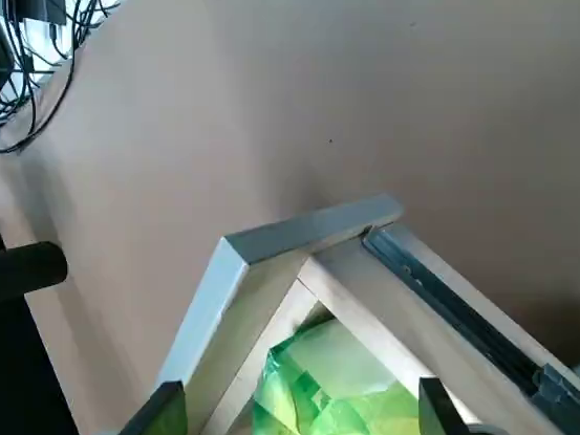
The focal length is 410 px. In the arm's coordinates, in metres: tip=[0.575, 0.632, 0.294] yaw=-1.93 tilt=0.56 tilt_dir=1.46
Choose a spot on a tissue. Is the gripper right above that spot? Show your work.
Tissue: at (327, 407)
Going straight down, the gripper lands at: (360, 335)
Error right in the picture ≈ -0.004 m
Error up in the picture ≈ -0.025 m
Picture right, in the arm's axes = (cos(yaw), sin(yaw)) = (cos(-1.93), sin(-1.93)) = (-0.352, -0.936)
Picture up, in the arm's axes = (-sin(yaw), cos(yaw)) = (0.936, -0.352)
Move = error right * picture right + error up * picture up = -0.004 * (-0.352, -0.936) + (-0.025) * (0.936, -0.352) = (-0.022, 0.013) m
Goal = tip + move = (0.575, 0.632) + (-0.022, 0.013) = (0.553, 0.645) m
Distance to move = sqrt((-0.022)^2 + 0.013^2) = 0.026 m
Lined up (within 0.02 m)? 0.026 >= 0.02, so no
